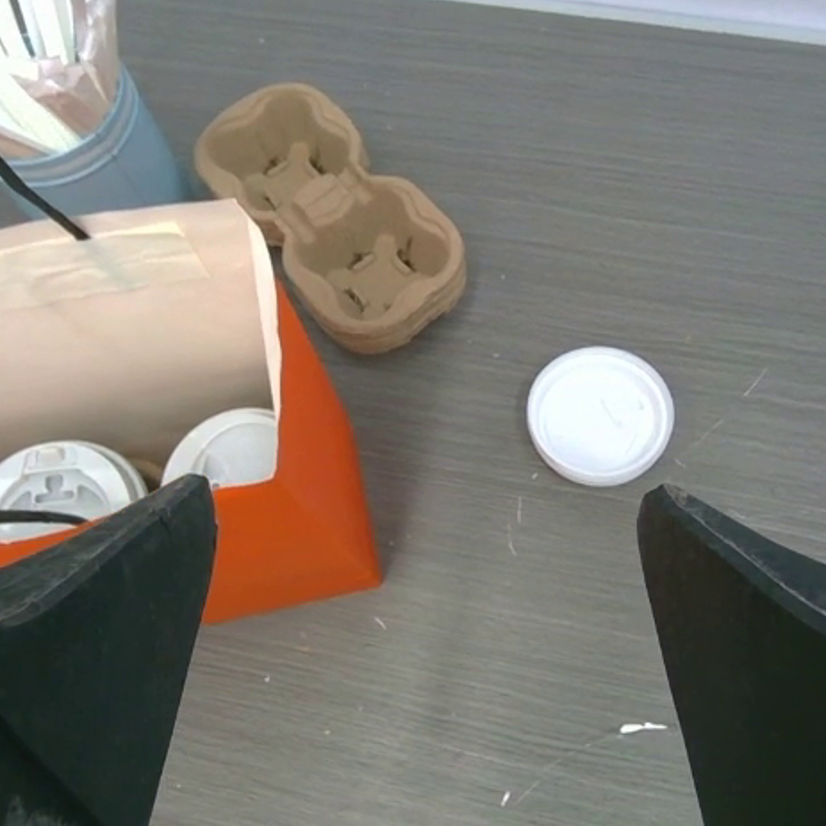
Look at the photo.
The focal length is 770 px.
how far sideways is the light-blue cup from the tool tip
A. 195 mm to the right
B. 195 mm to the left
=> B
How far do I shift left or right to line up with the white lid near column 598, row 396?
A. 108 mm to the left
B. 108 mm to the right
=> B
With 200 mm more along my pointing direction, would I still be short of the white lid near column 598, row 396?
A. No
B. Yes
=> B
How much approach distance remains between the fingertips and the light-blue cup?
A. 170 mm
B. 85 mm
C. 337 mm
=> C
